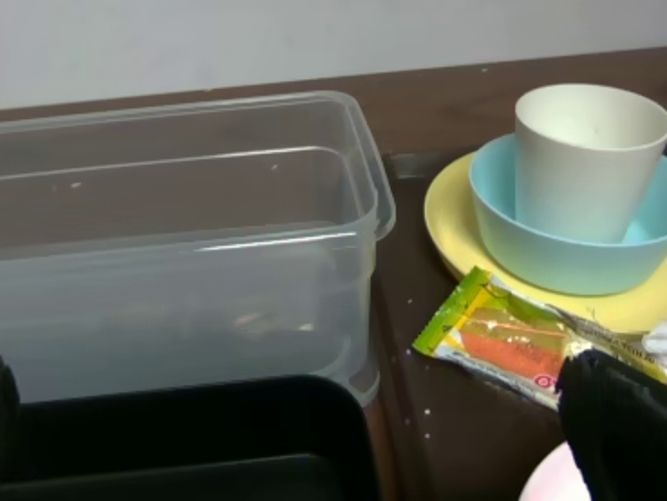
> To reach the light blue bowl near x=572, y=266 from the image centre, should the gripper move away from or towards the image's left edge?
Away from
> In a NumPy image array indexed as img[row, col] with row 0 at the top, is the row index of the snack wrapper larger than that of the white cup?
Yes
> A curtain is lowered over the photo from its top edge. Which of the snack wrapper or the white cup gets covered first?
The white cup
